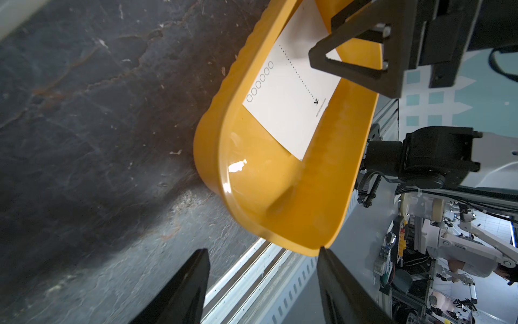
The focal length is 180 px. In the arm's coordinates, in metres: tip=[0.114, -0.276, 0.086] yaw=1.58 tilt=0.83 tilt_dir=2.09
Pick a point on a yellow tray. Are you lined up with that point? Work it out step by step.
Yellow tray: at (286, 197)
Going straight down, the gripper lands at: (200, 217)
Error right in the picture ≈ 0.097 m
Error up in the picture ≈ -0.003 m
Picture right, in the arm's axes = (cos(yaw), sin(yaw)) = (cos(1.58), sin(1.58)) = (-0.009, 1.000)
Picture up, in the arm's axes = (-sin(yaw), cos(yaw)) = (-1.000, -0.009)
Move = error right · picture right + error up · picture up = 0.097 · (-0.009, 1.000) + (-0.003) · (-1.000, -0.009) = (0.002, 0.097) m
Target = tip + move = (0.114, -0.276) + (0.002, 0.097) = (0.116, -0.179) m
Distance to move = √(0.002² + 0.097²) = 0.097 m
Lined up (within 0.02 m)? 0.097 ≥ 0.02, so no
